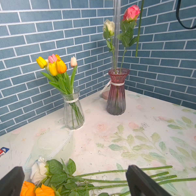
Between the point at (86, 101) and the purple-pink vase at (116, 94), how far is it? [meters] 0.241 m
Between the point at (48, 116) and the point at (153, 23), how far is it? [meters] 0.785 m
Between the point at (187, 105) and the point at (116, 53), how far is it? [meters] 0.544 m
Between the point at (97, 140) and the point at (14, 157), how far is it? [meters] 0.356 m
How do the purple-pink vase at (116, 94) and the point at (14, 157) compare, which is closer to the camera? the point at (14, 157)
